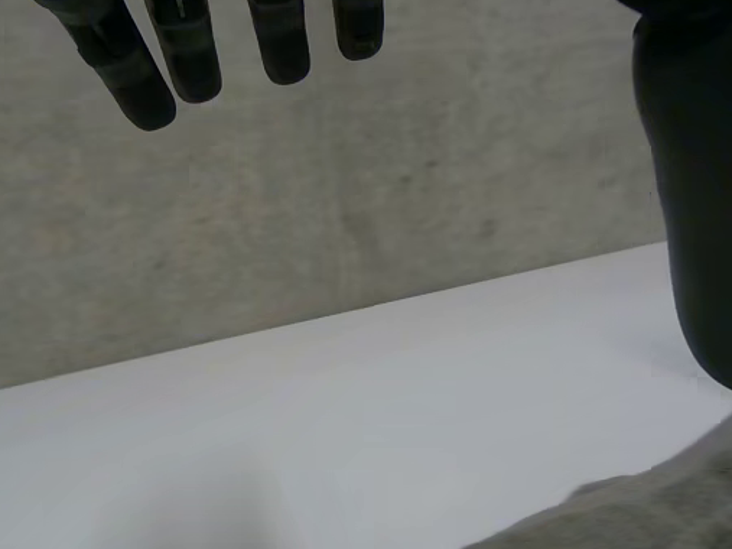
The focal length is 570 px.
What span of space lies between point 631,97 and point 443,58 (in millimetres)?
308

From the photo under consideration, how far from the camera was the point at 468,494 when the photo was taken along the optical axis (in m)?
0.334

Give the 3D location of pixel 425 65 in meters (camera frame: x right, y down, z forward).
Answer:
(0.074, -0.260, 0.700)

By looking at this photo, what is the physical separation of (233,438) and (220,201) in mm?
305

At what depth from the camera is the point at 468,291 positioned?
744 mm

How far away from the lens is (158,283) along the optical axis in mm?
644

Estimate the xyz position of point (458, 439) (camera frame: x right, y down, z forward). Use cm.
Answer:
(6.4, 11.4, 39.2)

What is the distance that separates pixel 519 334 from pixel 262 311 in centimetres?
30.5

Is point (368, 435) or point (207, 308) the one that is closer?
point (368, 435)

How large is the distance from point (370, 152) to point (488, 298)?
0.232 m

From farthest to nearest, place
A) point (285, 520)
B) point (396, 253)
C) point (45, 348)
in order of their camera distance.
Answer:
point (396, 253) → point (45, 348) → point (285, 520)

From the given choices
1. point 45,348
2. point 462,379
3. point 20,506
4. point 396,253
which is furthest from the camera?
point 396,253

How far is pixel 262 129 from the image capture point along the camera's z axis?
0.650 meters

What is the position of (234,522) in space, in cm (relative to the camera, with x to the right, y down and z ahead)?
(-7.8, 14.7, 33.9)

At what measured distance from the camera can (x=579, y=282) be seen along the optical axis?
0.716 m

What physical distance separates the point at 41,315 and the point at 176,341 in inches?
5.62

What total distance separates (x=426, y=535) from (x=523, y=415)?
0.457 feet

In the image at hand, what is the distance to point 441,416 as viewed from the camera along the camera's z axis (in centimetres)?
42.6

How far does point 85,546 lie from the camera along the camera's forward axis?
13.20 inches

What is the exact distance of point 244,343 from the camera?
65.0 centimetres

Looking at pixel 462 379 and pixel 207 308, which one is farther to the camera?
pixel 207 308

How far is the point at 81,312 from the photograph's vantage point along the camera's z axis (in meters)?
0.623
